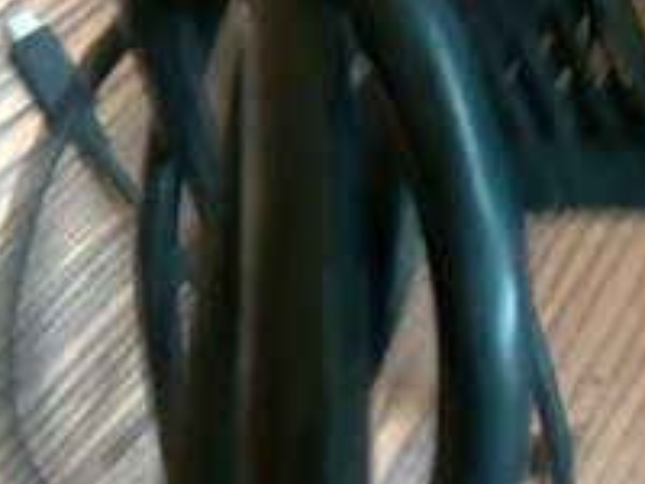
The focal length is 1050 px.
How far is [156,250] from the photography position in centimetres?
28.1

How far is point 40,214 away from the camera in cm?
27.1

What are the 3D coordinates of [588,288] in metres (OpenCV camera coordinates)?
(0.088, 0.016, 0.351)

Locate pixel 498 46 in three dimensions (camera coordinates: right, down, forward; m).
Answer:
(0.021, -0.023, 0.127)

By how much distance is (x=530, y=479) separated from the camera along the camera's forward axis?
0.333 meters

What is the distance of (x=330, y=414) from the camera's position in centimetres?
6.0

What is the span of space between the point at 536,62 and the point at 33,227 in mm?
175

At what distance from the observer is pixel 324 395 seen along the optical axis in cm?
6.0

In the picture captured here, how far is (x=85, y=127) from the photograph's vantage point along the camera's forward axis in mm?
278

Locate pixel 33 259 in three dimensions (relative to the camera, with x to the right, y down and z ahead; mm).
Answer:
(-75, 5, 269)

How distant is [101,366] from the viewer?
0.274 meters

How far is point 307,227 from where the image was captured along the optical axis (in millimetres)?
62

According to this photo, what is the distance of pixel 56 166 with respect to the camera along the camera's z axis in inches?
10.79

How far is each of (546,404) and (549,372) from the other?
0.034ft
